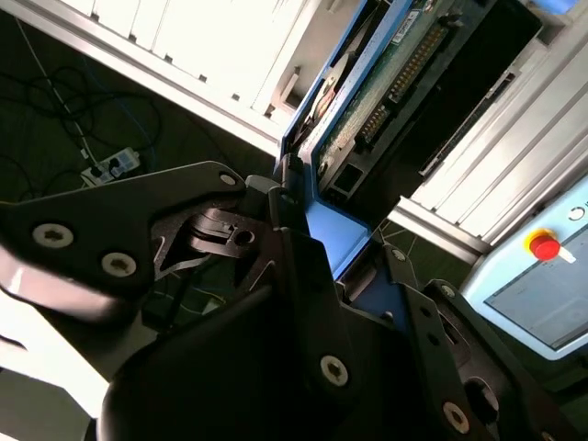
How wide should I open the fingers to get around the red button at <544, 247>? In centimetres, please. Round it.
around 3 cm
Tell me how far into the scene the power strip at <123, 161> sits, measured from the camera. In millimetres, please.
around 1318 mm
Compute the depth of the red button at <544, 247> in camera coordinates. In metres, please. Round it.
around 0.42 m
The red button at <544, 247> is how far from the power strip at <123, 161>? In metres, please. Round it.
around 1.30 m
